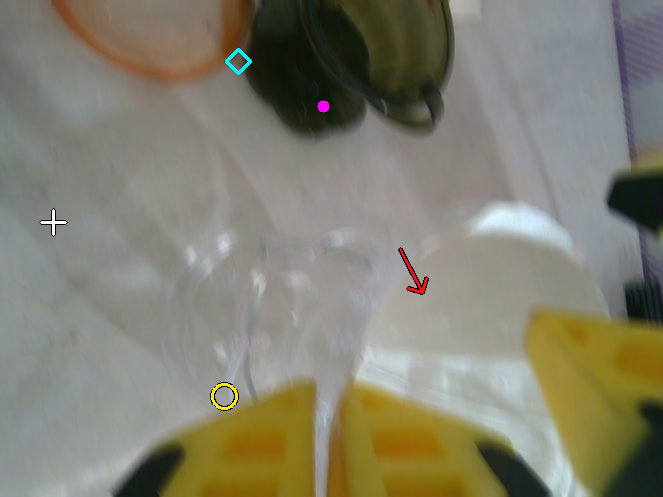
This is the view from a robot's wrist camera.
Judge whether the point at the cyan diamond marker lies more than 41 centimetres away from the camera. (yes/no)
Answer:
no
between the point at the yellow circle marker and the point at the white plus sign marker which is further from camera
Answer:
the point at the yellow circle marker
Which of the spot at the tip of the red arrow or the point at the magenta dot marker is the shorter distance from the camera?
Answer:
the spot at the tip of the red arrow
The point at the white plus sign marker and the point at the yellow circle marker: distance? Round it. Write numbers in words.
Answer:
thirteen centimetres
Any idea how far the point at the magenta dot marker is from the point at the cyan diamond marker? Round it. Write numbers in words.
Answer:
six centimetres
